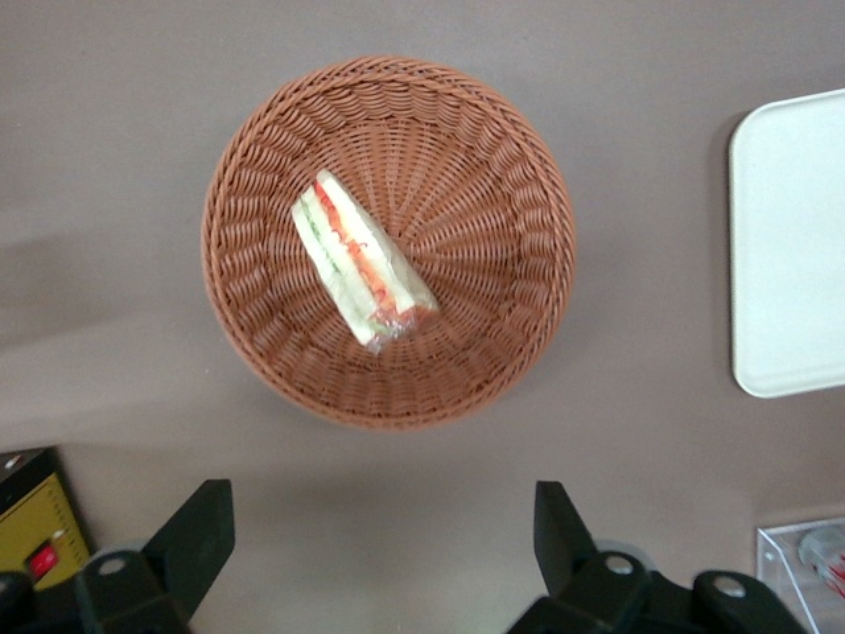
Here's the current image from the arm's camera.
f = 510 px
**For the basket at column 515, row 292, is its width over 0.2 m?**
yes

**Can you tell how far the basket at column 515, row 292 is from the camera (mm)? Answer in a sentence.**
Looking through the camera, the basket at column 515, row 292 is about 447 mm away.

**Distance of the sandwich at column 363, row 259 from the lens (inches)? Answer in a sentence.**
The sandwich at column 363, row 259 lies at roughly 14 in from the camera.

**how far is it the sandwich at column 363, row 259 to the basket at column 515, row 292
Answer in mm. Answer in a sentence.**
The sandwich at column 363, row 259 and the basket at column 515, row 292 sit about 151 mm from each other.

